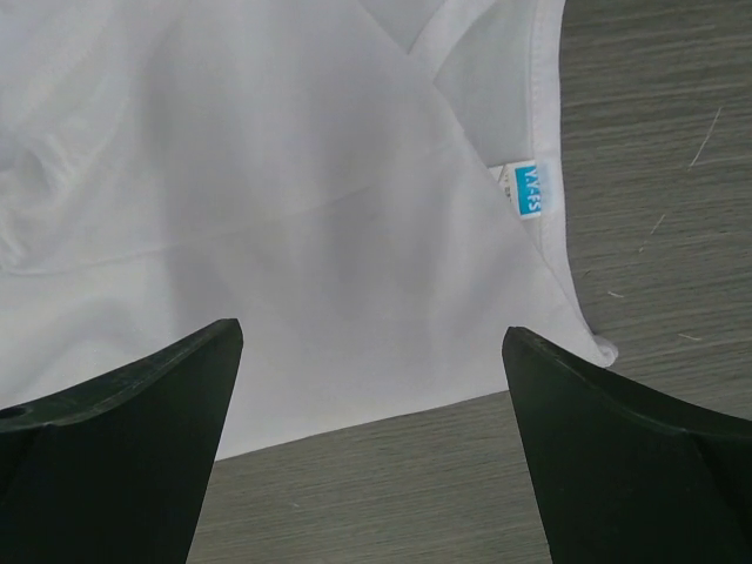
Query: Which direction and how far sideways to align the fingertips with the blue label at (525, 175)? No need to be exact.
Result: Estimate: 0.07 m right.
Query: what's the forward distance to the blue label at (525, 175) from the fingertips along the gripper's pointing direction
No need to be exact.
Result: Approximately 0.08 m.
Query: gripper has to go right for the white cloth at (254, 161)?
Result: no
Query: How far away from the viewer does the white cloth at (254, 161) sit? No need to be exact.
Result: It's about 0.19 m away.
